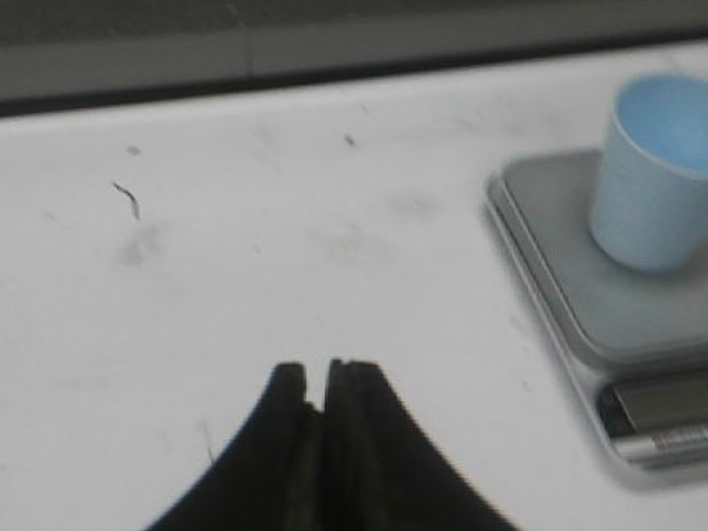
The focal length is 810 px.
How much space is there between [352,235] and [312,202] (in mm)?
37

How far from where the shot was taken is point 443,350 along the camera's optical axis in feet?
1.505

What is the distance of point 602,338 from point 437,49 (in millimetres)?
281

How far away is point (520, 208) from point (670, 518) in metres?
0.181

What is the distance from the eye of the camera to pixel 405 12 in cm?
56.6

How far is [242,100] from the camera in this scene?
58.1cm

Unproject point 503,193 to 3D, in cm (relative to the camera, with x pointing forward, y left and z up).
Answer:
(49.3, -9.0, 4.3)

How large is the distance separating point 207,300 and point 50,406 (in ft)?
0.332

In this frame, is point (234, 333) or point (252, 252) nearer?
point (234, 333)

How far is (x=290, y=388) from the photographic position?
0.361 feet

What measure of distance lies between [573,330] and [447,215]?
128 millimetres

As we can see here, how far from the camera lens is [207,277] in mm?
479

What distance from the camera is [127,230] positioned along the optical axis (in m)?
0.496

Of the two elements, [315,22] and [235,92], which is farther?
[235,92]

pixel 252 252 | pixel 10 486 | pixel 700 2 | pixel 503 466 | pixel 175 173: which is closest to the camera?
pixel 10 486

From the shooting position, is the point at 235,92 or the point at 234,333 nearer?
the point at 234,333

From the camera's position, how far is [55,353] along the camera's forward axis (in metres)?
0.436

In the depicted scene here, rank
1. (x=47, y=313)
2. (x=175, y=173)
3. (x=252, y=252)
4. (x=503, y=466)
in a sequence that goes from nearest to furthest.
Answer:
(x=503, y=466) < (x=47, y=313) < (x=252, y=252) < (x=175, y=173)

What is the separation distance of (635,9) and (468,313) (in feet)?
1.020

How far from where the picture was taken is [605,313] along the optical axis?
17.20 inches

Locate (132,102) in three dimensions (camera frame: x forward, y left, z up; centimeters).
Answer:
(57.5, 15.8, 11.6)

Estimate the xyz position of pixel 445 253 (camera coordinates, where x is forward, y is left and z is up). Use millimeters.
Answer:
(505, -56, 7)

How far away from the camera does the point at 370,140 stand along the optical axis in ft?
1.856
